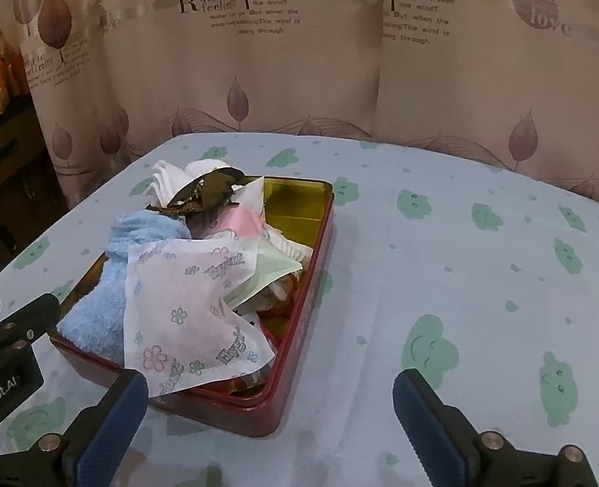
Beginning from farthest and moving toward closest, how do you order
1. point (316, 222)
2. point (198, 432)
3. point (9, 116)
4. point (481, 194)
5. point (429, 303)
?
point (9, 116)
point (481, 194)
point (316, 222)
point (429, 303)
point (198, 432)

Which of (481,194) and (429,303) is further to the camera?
(481,194)

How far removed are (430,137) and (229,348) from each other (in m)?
0.48

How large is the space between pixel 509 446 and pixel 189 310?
0.501 ft

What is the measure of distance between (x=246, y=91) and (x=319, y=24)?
18.9cm

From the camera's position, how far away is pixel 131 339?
0.16 meters

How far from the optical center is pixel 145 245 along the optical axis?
0.20 m

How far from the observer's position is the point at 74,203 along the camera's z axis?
2.249 ft

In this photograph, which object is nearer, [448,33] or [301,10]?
[448,33]

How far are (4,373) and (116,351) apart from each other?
97 mm

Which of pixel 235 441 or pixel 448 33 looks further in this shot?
pixel 448 33

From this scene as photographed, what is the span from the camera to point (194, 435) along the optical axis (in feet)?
0.57

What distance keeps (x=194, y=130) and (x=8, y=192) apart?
1.799 ft

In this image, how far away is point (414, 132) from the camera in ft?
1.64

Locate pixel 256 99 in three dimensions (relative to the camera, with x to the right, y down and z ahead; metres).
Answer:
(-0.074, -0.267, 0.562)

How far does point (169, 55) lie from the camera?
0.54 metres

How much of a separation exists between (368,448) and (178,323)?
0.13m

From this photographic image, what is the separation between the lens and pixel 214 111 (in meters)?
0.61

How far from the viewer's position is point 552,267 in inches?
11.56

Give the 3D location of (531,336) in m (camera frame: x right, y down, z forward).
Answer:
(0.203, 0.072, 0.225)

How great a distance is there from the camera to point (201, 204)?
218 millimetres

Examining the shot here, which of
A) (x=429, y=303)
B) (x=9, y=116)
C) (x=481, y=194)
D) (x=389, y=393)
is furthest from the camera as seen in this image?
(x=9, y=116)

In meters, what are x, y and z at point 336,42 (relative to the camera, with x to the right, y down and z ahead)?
(0.064, -0.317, 0.447)
